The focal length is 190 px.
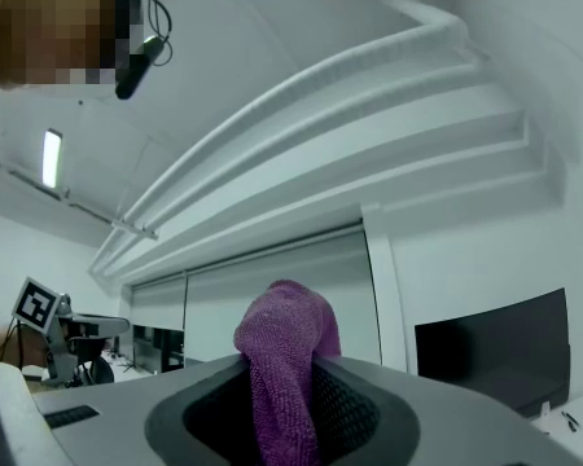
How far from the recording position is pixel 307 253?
1.25 m

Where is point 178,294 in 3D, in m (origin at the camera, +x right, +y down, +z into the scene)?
(-1.189, 0.629, 1.813)

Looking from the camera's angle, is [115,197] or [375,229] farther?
[115,197]

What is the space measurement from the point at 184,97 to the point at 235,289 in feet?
6.46

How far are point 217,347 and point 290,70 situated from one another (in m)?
2.50

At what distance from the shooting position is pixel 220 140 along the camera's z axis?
818 mm

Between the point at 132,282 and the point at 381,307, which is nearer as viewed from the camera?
the point at 381,307

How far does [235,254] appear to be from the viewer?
1511 millimetres

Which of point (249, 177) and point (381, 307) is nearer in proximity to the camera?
point (381, 307)

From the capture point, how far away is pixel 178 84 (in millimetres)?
1550

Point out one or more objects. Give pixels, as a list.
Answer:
- crumpled purple cloth [284,400]

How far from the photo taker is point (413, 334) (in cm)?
64.2

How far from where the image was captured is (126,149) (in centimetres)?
202.2

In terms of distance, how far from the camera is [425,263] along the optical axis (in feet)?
2.39

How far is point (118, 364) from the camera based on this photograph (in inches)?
50.63

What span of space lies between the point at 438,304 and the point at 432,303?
0.03 metres

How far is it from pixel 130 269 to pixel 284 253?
2.46 m

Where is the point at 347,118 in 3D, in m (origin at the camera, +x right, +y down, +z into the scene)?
(0.233, -0.479, 0.751)
